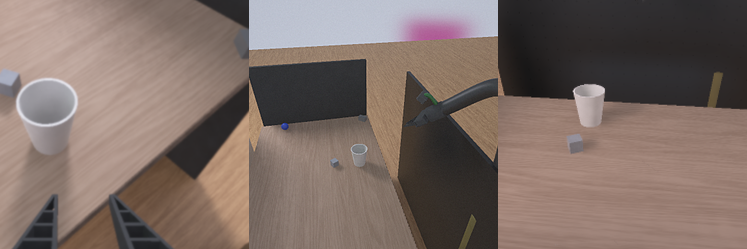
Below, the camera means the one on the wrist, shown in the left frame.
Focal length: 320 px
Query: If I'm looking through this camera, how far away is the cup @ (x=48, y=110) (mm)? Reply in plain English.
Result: 471 mm, roughly.
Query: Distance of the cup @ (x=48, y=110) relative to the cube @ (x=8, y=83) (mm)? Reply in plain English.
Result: Looks like 89 mm.
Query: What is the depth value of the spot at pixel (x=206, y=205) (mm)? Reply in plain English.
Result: Roughly 1185 mm.
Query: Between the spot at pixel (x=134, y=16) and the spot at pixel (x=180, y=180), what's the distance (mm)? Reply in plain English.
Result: Approximately 716 mm.
